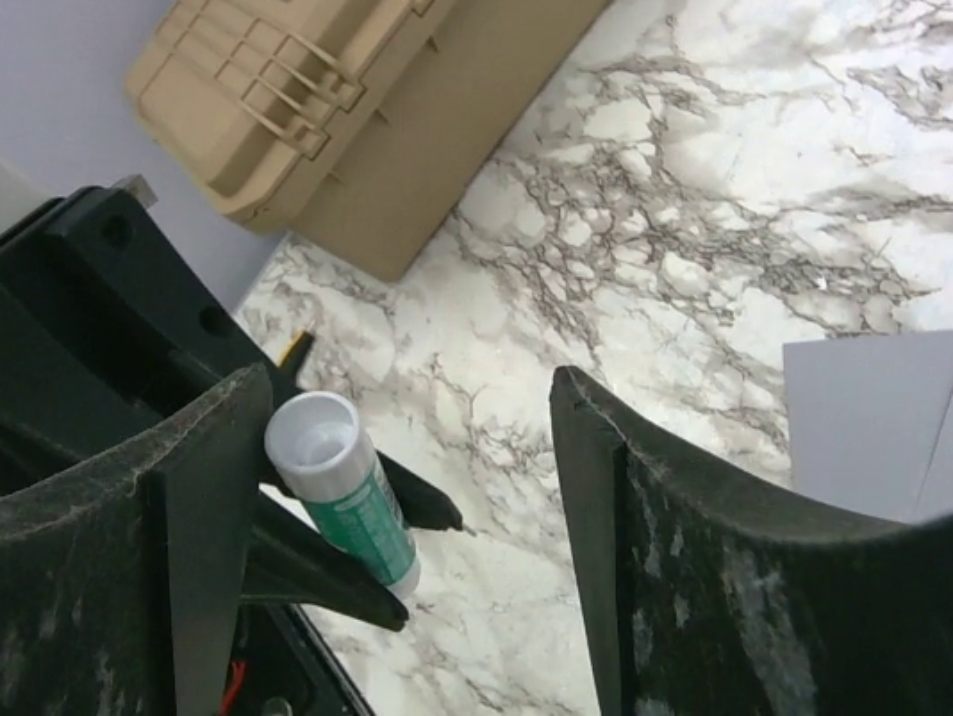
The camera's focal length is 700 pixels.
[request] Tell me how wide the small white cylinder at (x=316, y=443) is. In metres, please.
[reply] 0.018 m.
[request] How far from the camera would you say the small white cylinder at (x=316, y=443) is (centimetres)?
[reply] 14.9 cm.
